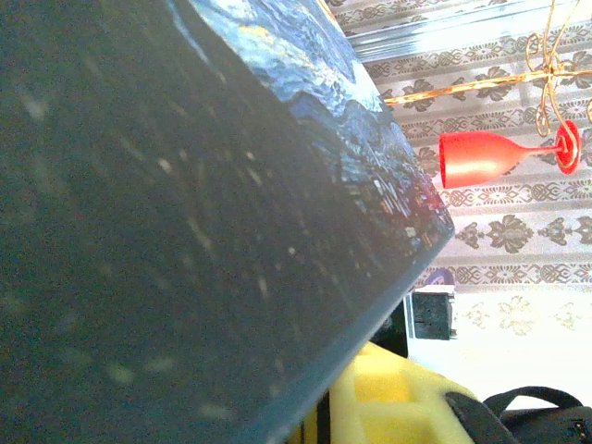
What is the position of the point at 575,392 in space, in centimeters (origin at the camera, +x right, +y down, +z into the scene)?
(44.4, 27.3, 57.3)

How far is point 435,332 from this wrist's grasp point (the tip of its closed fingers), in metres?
0.10

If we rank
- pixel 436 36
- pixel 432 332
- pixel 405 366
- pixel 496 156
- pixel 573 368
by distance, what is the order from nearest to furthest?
1. pixel 405 366
2. pixel 432 332
3. pixel 496 156
4. pixel 573 368
5. pixel 436 36

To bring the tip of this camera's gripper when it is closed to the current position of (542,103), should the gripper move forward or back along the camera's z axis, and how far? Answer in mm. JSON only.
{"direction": "forward", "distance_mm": 384}

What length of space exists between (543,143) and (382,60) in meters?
0.34

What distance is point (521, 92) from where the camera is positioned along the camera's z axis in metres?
0.65

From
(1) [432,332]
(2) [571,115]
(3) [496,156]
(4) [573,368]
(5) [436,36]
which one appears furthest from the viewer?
(5) [436,36]

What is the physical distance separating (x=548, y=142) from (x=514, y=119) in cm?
7.0

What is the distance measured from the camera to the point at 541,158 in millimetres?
629

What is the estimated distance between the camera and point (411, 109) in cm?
71.4

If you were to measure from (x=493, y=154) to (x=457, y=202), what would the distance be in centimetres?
16.8

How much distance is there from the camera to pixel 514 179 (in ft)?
2.09

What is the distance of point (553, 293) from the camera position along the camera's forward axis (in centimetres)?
59.8

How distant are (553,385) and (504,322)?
11.7 cm

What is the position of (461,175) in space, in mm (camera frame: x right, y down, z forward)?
(236, -69, 524)

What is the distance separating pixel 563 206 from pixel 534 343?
23.8 cm

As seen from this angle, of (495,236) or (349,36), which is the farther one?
(349,36)

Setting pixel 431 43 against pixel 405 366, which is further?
pixel 431 43

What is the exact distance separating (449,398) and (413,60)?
2.564 ft

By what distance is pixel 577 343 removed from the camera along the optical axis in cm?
58.0

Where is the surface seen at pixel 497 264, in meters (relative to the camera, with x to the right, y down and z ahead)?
(0.348, 0.073, 0.630)

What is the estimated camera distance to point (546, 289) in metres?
0.60

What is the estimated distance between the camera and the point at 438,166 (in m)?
0.68

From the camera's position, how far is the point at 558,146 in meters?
0.51

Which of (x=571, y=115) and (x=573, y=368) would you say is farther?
(x=571, y=115)

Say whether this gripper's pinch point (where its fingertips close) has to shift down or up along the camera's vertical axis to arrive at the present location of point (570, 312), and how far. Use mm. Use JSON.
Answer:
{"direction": "down", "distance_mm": 113}

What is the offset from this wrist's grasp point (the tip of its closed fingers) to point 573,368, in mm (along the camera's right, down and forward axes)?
(442, 202, 484)
